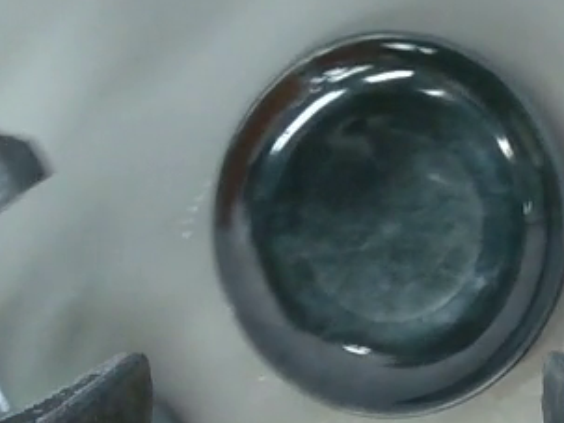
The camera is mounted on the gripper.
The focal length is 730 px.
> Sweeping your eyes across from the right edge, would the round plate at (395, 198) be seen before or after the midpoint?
before
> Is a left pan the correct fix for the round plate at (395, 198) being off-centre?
no
